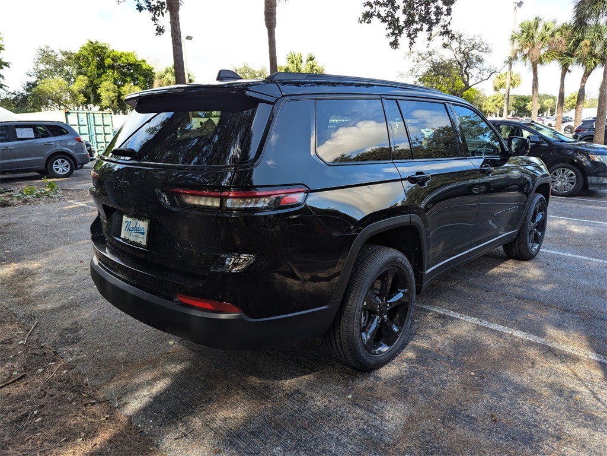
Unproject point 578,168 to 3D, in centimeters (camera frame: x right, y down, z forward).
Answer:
(603, -129, 932)

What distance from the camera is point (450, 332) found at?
335cm

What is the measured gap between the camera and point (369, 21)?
13.3 meters

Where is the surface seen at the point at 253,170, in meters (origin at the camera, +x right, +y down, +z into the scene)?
(-0.24, -0.28, 2.05)

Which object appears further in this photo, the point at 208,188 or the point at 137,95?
the point at 137,95

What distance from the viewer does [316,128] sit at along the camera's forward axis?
2395mm

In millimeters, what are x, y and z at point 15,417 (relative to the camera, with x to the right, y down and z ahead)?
(-1615, 1063, 2387)

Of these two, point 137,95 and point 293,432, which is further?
point 137,95

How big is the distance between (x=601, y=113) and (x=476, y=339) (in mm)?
17497

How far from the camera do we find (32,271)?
4715mm

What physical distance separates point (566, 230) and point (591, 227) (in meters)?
0.51

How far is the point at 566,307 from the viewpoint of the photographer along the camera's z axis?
3779 millimetres

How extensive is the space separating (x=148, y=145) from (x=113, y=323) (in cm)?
171

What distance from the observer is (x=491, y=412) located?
2.41 m

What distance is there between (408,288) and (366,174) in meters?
0.93

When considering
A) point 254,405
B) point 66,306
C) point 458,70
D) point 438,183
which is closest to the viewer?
point 254,405

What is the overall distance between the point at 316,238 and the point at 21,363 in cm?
229

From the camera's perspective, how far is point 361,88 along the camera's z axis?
2814mm

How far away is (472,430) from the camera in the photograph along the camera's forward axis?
2277mm

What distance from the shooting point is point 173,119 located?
8.30 ft

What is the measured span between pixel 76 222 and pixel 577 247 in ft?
24.7

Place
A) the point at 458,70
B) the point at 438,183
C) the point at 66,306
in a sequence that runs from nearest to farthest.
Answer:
the point at 438,183 < the point at 66,306 < the point at 458,70

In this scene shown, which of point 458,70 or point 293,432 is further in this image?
point 458,70
